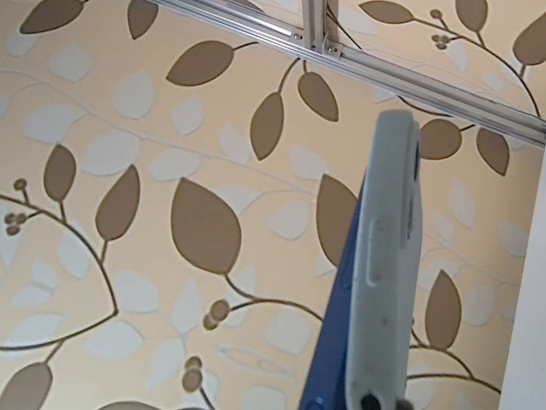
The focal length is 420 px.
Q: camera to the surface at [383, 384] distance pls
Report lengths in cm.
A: Estimated at 8.7 centimetres.
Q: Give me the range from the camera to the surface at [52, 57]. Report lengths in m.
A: It's roughly 0.752 metres from the lens.
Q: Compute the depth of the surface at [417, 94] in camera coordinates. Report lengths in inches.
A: Close to 26.3 inches.
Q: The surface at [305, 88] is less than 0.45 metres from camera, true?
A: No.
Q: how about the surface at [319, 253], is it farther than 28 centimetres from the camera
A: Yes.
